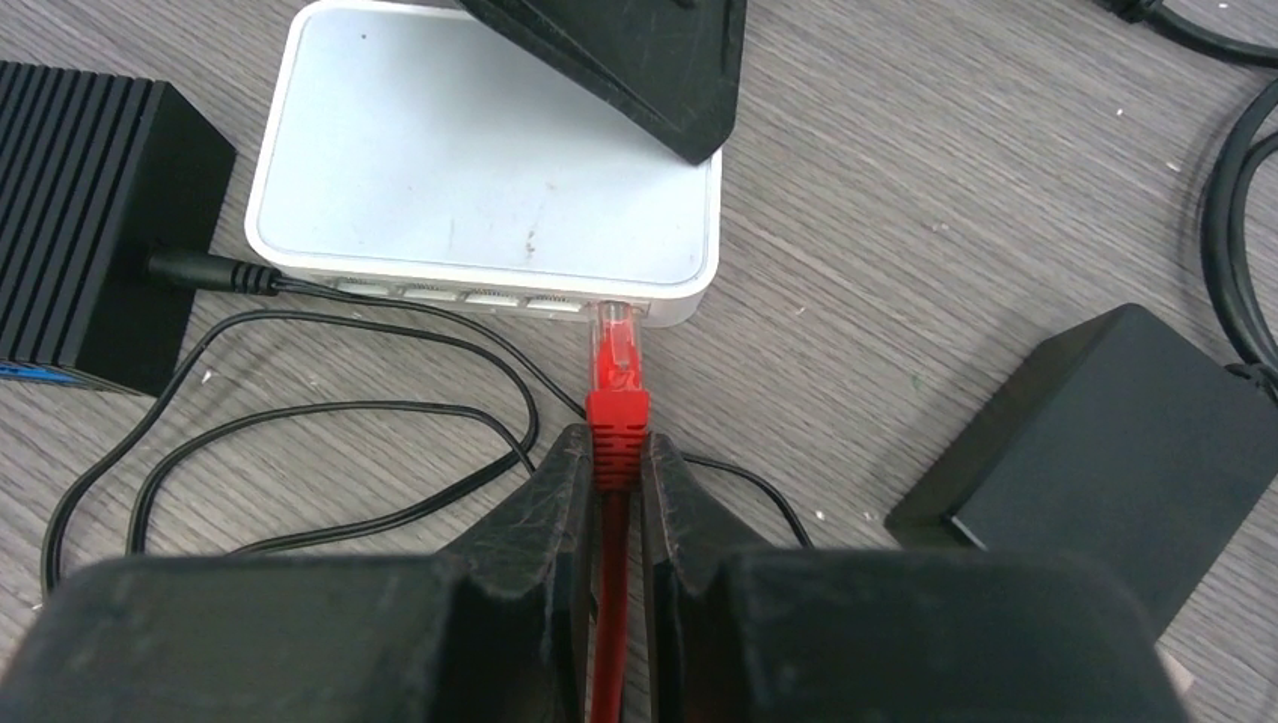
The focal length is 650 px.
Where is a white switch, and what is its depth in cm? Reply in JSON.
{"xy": [452, 149], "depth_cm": 14.6}
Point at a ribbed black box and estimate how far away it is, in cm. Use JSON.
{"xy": [85, 243], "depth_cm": 13.1}
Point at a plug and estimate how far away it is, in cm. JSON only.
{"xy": [617, 338], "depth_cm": 14.0}
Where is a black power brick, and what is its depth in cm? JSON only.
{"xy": [1099, 437], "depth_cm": 13.3}
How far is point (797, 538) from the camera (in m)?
0.154
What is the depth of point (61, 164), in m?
0.135
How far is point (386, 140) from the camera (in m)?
0.146
